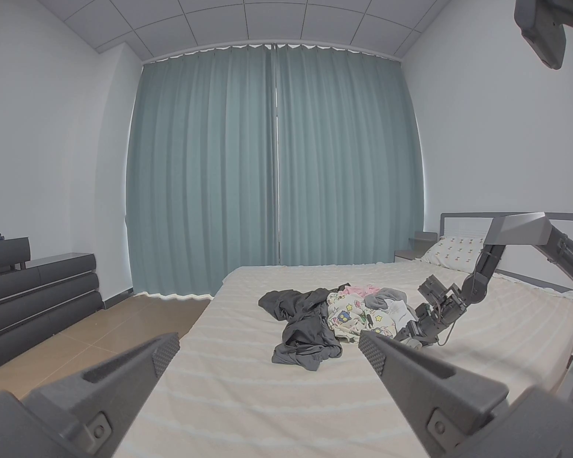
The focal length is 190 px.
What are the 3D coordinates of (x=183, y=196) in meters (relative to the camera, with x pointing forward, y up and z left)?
(1.726, 0.334, 1.014)

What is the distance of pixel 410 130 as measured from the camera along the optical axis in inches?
74.38

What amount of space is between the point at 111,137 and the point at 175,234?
1.240 m

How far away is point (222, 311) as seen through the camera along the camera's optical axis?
0.711 metres

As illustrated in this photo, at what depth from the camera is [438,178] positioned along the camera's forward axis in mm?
1681

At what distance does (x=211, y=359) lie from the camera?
419 mm

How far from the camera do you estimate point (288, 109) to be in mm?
1772

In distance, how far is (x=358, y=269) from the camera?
1.374m

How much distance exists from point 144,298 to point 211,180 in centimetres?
149.8

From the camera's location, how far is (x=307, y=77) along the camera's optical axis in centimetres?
178.1

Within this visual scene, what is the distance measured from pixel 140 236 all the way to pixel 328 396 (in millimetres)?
2165

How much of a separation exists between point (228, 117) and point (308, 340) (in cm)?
199.8

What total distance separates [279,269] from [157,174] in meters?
1.570

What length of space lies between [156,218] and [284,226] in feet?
4.301

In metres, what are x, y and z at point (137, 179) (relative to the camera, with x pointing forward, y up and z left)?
(1.664, 0.560, 1.576)

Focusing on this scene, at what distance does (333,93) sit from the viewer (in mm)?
1809

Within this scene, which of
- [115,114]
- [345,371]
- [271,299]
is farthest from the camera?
[115,114]

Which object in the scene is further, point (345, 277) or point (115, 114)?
point (115, 114)

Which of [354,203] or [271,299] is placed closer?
[271,299]

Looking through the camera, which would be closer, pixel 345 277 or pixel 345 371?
pixel 345 371

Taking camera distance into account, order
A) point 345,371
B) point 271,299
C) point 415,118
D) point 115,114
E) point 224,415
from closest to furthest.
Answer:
point 224,415, point 345,371, point 271,299, point 115,114, point 415,118

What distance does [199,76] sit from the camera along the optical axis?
1.681 meters

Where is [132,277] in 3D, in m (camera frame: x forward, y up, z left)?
(1.692, -0.527, 1.711)
